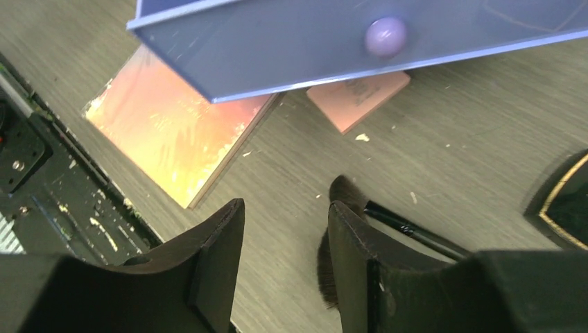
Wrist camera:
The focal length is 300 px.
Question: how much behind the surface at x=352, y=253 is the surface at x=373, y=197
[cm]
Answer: 15.6 cm

